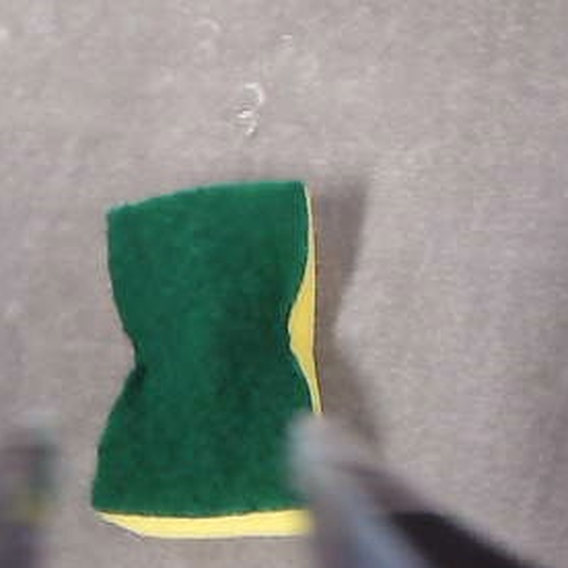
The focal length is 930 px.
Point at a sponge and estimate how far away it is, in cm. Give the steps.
Position in the image: (213, 264)
Edges: (205, 188), (205, 536)
Span in the image = 536 − 188 = 348 px
Actual span ≈ 10.3 cm
Distance = focal length × actual span / span in the image = 930 × 10.3 / 348 = 27.5 cm
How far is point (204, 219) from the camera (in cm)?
28.4
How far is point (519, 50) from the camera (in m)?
0.307
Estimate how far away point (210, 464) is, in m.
0.254
